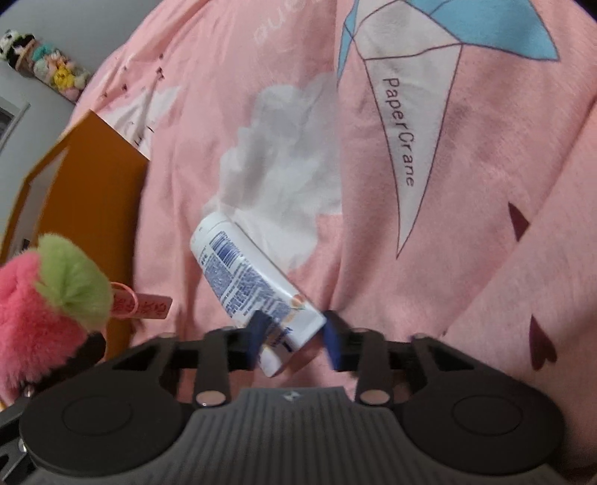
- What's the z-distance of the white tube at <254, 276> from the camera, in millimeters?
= 172
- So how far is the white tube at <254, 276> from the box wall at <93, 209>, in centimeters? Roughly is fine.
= 18
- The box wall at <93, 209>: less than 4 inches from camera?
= no
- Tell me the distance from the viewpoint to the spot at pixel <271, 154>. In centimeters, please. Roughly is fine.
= 19
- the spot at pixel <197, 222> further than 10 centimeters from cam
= yes
